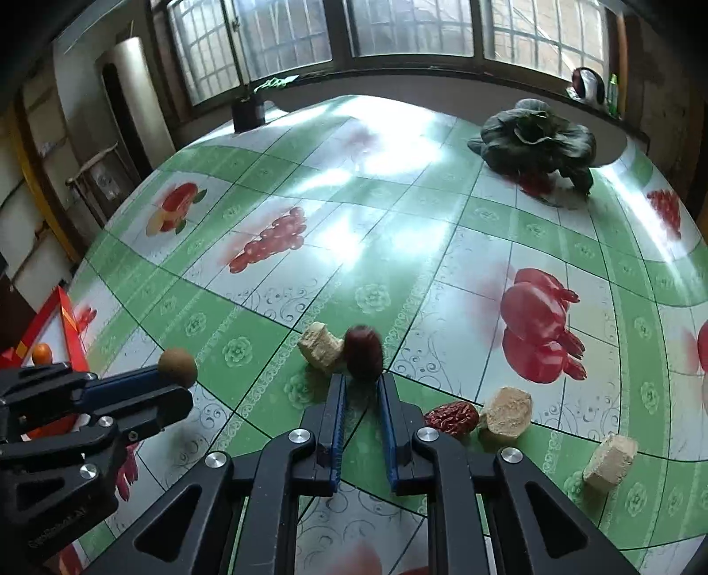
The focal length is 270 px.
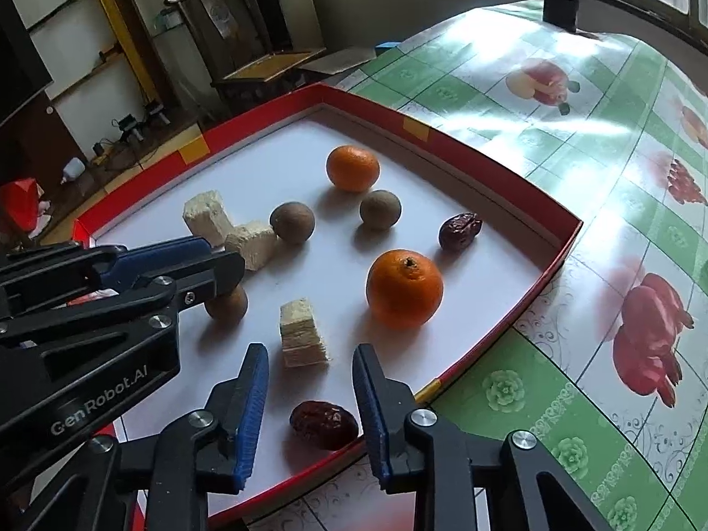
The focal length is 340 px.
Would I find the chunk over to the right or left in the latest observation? left
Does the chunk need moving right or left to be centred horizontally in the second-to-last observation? left
